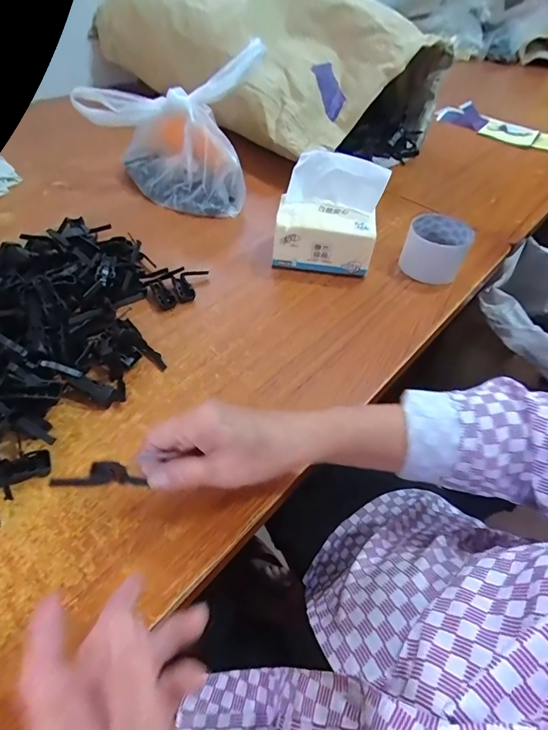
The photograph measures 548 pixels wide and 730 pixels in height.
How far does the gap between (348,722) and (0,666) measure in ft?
0.74

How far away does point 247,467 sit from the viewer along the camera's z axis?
0.932ft

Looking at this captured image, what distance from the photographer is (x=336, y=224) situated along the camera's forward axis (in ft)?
1.69

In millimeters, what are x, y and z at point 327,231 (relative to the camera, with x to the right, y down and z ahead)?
(68, -171, 514)

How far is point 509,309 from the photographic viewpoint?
25.22 inches

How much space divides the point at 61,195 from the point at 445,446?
26.22 inches

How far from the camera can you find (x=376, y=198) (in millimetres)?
516

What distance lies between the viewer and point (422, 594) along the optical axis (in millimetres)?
286

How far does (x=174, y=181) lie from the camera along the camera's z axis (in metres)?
0.64

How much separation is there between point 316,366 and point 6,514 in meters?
0.32

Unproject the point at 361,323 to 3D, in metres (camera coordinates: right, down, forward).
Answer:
(0.109, -0.052, 0.504)

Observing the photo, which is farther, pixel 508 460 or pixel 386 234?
pixel 386 234

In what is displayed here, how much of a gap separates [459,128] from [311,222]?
0.71 m

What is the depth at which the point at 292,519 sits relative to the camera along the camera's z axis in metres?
0.59

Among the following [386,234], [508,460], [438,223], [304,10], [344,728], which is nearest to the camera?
[344,728]

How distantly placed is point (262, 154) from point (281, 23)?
0.723 feet

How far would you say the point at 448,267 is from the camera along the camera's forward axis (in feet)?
1.80

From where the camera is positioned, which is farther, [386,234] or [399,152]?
[399,152]

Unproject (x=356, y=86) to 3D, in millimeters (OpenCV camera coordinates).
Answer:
(150, -507, 733)

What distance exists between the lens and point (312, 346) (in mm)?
475

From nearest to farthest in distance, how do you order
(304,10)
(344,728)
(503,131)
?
1. (344,728)
2. (304,10)
3. (503,131)

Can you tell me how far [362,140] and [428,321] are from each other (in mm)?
473
